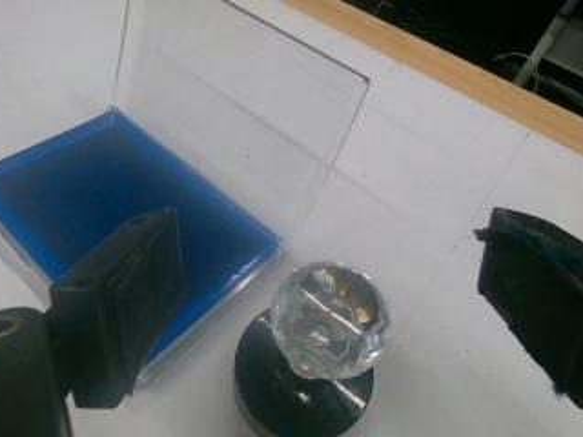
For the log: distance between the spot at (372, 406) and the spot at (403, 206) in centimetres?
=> 11.7
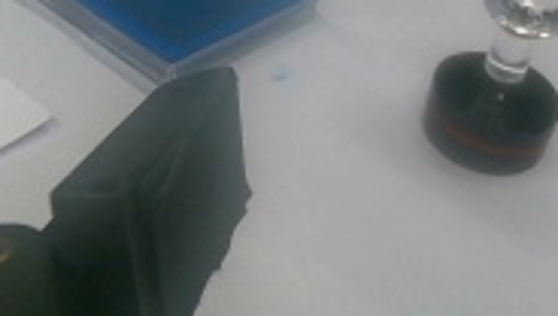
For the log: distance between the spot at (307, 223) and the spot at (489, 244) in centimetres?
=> 6.4
